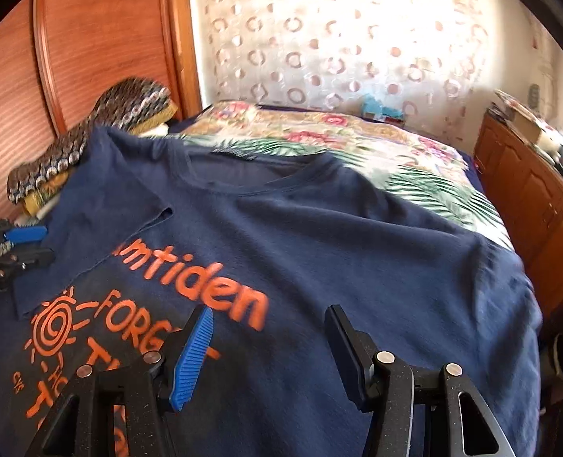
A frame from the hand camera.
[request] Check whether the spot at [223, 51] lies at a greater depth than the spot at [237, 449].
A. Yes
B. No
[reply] A
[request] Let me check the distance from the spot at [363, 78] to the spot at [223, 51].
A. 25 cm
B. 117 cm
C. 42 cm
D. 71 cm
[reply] B
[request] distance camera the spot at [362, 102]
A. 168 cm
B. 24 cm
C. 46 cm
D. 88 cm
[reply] A
